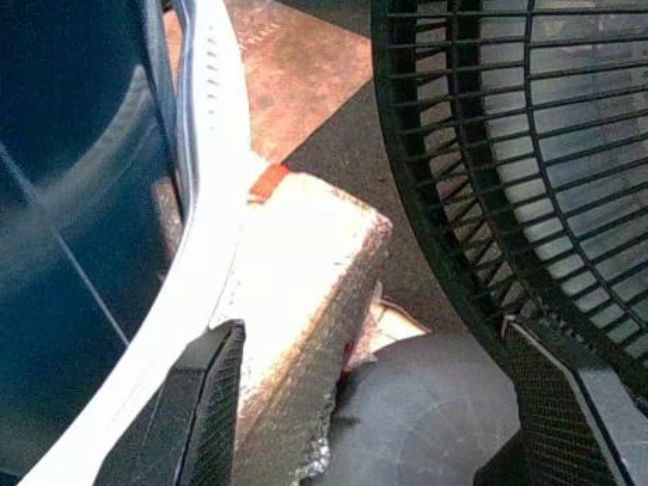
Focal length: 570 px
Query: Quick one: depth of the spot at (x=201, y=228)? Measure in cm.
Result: 13.8
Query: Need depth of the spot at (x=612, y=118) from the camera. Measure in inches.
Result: 7.9
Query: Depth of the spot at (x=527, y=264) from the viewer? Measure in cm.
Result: 22.2
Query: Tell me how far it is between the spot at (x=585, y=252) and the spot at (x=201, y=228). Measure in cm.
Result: 14.8
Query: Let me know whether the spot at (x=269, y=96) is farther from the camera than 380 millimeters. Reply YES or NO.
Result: YES.
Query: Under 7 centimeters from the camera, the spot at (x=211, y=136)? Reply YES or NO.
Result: NO.
